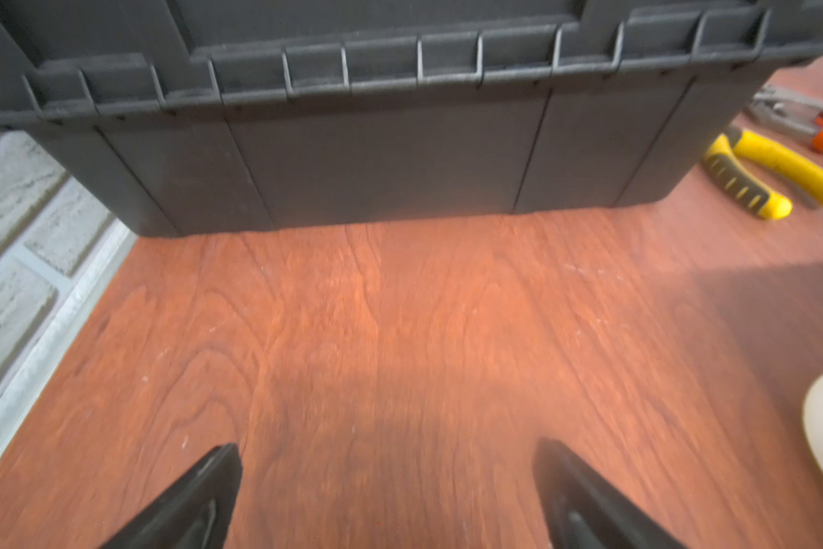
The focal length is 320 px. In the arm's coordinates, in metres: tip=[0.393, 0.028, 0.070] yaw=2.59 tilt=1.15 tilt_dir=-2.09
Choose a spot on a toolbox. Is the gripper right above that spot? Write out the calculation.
Toolbox: at (233, 105)
Where the gripper would land: (400, 485)
Offset right in the picture ≈ -0.069 m
Offset up in the picture ≈ 0.130 m
Picture right, in the arm's axes = (cos(yaw), sin(yaw)) = (cos(2.59), sin(2.59)) = (-0.852, 0.524)
Picture up, in the arm's axes = (-sin(yaw), cos(yaw)) = (-0.524, -0.852)
Move = offset right × picture right + offset up × picture up = -0.069 × (-0.852, 0.524) + 0.130 × (-0.524, -0.852) = (-0.009, -0.147) m
New position = tip + move = (0.393, 0.028) + (-0.009, -0.147) = (0.384, -0.119) m
Length of the move = √((-0.009)² + (-0.147)²) = 0.147 m
Lined up (within 0.02 m)? 0.147 ≥ 0.02, so no
